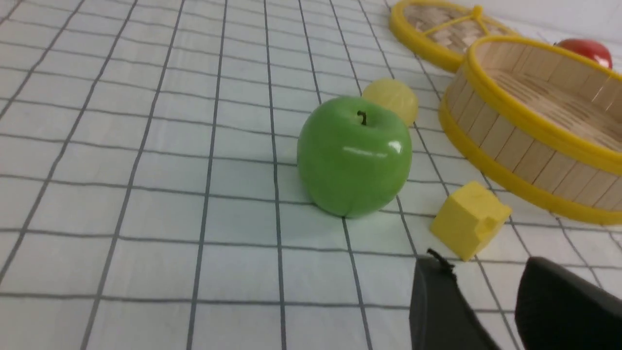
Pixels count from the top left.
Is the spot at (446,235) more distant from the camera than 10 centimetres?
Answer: Yes
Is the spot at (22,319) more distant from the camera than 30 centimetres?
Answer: No
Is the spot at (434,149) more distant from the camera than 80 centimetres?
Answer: No
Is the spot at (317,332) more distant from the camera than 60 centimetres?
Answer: No
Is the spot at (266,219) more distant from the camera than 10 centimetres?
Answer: Yes
